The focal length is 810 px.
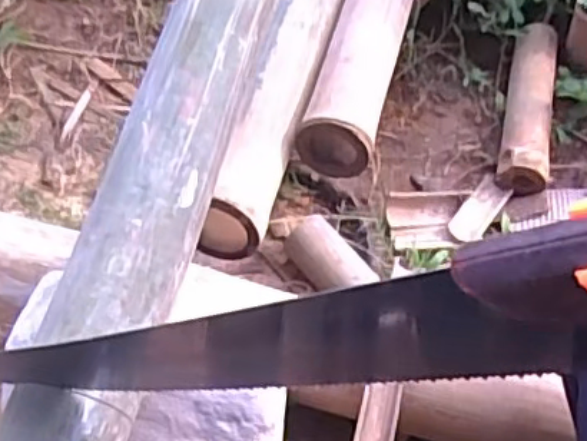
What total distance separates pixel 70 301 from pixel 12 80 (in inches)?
22.20

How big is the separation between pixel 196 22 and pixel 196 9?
1.3 centimetres

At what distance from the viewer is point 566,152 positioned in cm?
92.6

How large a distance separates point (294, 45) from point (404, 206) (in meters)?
0.20

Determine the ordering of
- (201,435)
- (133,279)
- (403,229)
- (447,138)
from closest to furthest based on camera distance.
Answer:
(133,279) → (201,435) → (403,229) → (447,138)

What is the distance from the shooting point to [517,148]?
874 millimetres

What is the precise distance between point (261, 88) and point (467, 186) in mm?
271

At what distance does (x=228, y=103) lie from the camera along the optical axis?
0.59 metres

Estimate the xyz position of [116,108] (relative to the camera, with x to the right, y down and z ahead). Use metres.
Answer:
(-0.208, -0.132, 0.956)

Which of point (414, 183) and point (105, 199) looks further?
point (414, 183)

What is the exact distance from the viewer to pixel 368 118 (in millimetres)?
755

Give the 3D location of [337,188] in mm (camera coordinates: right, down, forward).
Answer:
(47, -35, 877)

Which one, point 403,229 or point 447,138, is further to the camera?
point 447,138

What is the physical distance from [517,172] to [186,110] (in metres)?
0.44

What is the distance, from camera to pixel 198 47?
0.59 meters

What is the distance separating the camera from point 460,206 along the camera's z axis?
0.86m

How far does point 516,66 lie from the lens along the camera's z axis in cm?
96.5

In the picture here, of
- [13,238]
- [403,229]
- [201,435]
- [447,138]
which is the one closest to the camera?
[201,435]

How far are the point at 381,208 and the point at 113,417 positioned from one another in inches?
17.83

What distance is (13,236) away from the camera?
65.5 centimetres

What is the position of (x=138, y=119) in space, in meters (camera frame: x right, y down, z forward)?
(-0.107, -0.069, 0.560)

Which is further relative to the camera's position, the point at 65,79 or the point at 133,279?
the point at 65,79

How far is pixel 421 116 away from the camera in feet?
3.16
